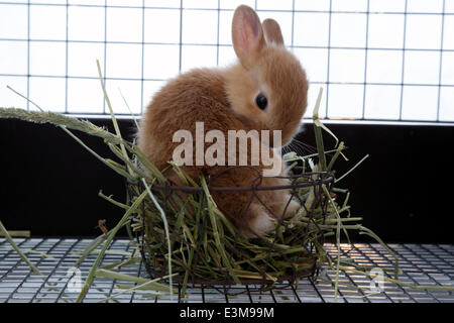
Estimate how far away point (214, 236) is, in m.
0.38
